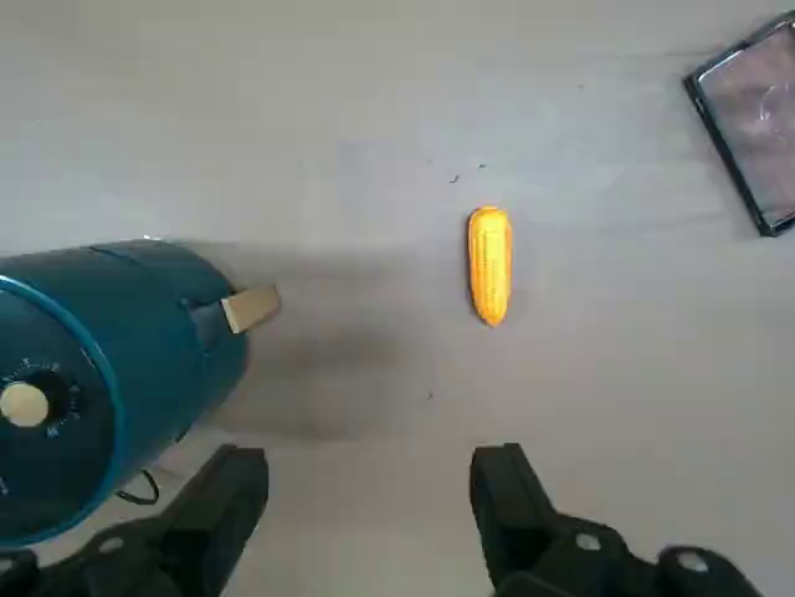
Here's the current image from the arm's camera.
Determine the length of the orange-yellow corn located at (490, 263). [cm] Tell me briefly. Best guess, 13.4 centimeters.
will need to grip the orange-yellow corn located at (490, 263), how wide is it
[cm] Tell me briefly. Somewhere near 4.8 centimeters.
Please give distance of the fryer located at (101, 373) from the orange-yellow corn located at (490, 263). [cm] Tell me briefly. 37.9 centimeters or so.
